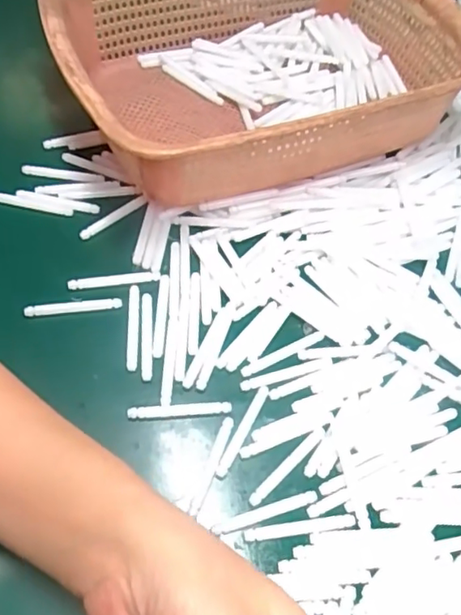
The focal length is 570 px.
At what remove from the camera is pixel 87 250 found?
15.03 inches

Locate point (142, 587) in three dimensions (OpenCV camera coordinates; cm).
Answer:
(-3.3, 10.3, 21.1)

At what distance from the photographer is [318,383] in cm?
34.0

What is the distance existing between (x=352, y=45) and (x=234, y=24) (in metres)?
0.102

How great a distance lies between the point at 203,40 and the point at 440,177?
0.745 feet

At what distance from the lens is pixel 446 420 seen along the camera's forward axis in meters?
0.330

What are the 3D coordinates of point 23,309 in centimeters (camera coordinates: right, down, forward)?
(-12.6, 0.2, 35.0)

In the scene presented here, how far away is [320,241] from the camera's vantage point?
393 mm

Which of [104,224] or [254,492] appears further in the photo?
[104,224]

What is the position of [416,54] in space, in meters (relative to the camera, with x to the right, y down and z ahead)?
(0.148, -0.200, 0.456)

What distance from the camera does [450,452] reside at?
0.320m

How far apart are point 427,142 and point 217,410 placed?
0.891 ft

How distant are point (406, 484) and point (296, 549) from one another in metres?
0.070

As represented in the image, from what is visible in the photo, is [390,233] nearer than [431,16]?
Yes

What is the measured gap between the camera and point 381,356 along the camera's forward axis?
34.9cm

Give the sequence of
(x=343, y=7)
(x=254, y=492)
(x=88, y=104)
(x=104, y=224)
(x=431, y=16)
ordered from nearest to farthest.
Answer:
(x=254, y=492) → (x=88, y=104) → (x=104, y=224) → (x=431, y=16) → (x=343, y=7)

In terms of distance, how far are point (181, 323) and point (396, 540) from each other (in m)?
0.170

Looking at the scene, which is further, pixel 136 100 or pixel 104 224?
pixel 136 100

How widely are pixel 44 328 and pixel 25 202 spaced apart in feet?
0.330

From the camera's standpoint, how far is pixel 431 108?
15.49 inches

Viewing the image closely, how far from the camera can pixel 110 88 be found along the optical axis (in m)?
0.455

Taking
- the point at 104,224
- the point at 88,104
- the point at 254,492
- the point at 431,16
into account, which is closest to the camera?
the point at 254,492

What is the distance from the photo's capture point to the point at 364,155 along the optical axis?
0.412 meters
